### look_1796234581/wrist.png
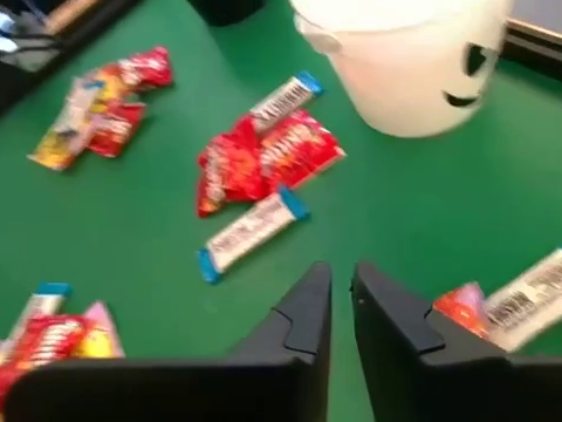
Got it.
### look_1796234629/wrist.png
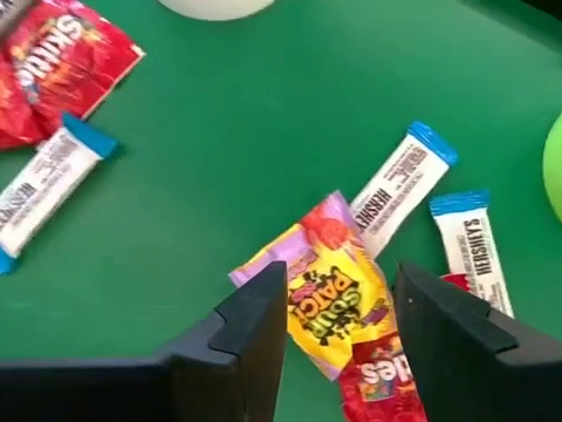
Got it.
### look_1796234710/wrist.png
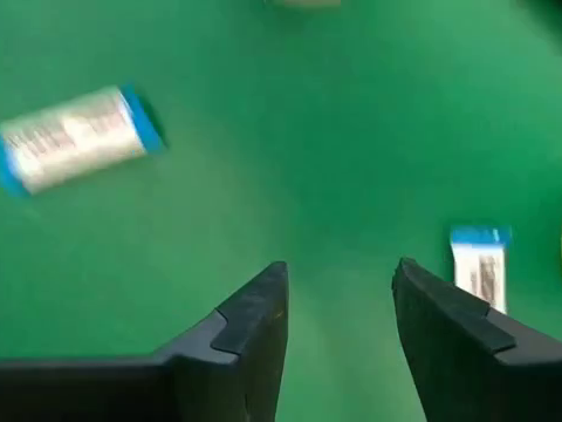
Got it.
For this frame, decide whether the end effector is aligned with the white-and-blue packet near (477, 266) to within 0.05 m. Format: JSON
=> {"estimate": false}
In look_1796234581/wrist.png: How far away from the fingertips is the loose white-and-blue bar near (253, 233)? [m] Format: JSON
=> {"estimate_m": 0.196}
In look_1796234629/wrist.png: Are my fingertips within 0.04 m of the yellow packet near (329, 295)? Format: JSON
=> {"estimate": false}
